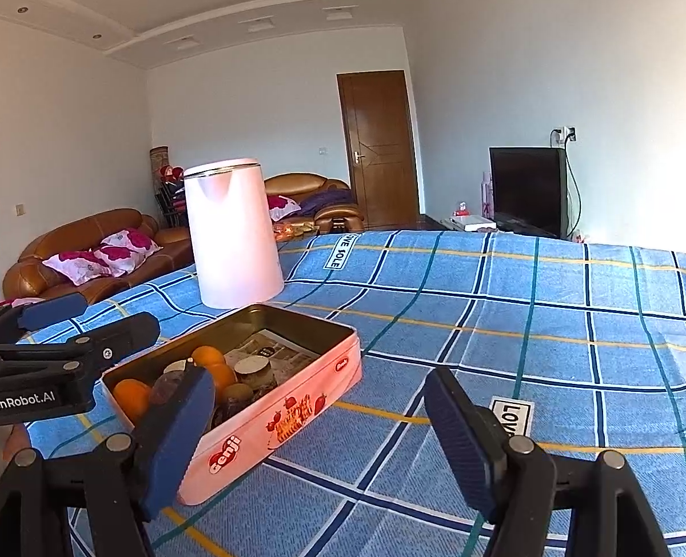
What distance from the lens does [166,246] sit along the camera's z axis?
9.858 ft

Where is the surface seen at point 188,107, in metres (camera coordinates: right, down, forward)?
(-1.983, -2.264, 3.896)

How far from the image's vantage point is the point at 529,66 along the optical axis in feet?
5.114

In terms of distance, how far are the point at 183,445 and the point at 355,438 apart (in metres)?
0.182

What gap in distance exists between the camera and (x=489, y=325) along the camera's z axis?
1.220 ft

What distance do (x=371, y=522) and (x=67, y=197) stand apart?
137.56 inches

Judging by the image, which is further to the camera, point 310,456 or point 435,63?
point 435,63

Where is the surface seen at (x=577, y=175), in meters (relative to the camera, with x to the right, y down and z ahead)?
(1.185, -0.509, 1.425)

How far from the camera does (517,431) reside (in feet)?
0.713

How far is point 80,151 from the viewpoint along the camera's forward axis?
257.9 centimetres

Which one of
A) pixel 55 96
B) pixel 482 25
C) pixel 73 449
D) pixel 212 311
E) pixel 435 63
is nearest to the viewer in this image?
pixel 73 449

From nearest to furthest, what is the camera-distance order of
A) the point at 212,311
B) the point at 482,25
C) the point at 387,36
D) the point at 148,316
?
1. the point at 148,316
2. the point at 212,311
3. the point at 482,25
4. the point at 387,36

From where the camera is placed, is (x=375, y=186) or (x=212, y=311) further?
(x=375, y=186)

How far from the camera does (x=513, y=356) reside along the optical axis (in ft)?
1.010

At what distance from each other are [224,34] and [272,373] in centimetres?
447.9

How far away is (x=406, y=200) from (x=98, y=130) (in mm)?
3885

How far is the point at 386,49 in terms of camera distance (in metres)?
3.876

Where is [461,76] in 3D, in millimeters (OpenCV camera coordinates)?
(1046, -1730, 2546)

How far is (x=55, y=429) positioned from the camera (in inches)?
8.94

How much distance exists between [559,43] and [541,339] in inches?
69.29

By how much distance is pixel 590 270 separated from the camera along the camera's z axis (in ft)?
1.279

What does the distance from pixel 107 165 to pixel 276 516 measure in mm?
4017
